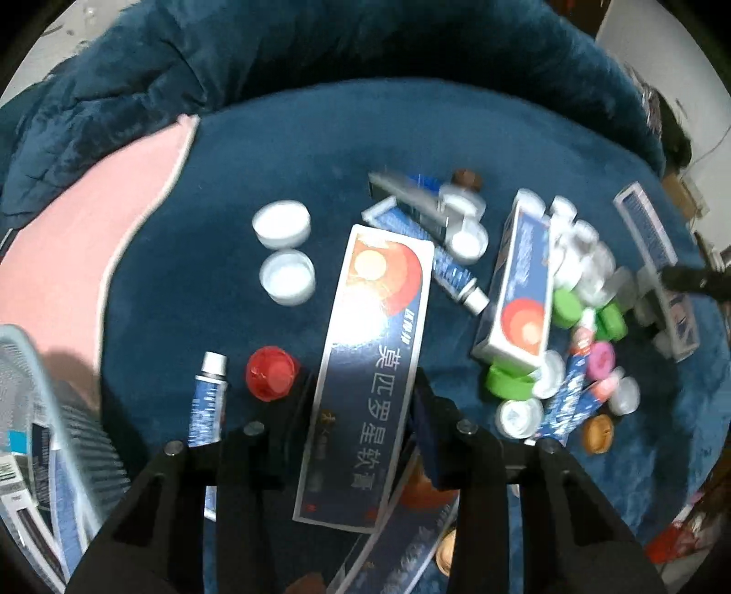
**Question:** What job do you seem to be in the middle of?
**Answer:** I seem to be picking up and sorting small boxes from a pile of mixed items.

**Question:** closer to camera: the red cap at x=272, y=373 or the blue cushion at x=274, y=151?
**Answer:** The red cap.

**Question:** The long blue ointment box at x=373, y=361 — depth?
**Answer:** 0.110 m.

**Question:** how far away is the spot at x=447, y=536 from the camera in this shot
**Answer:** 0.103 m.

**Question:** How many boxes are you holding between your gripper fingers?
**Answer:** I'm holding one box.

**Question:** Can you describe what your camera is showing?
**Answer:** My black gripper is around a blue and white box with Chinese writing, above a dark blue padded surface scattered with colourful caps, small tubes and more boxes, with a clear bin and something pink to the left.

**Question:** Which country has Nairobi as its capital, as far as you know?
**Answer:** Kenya

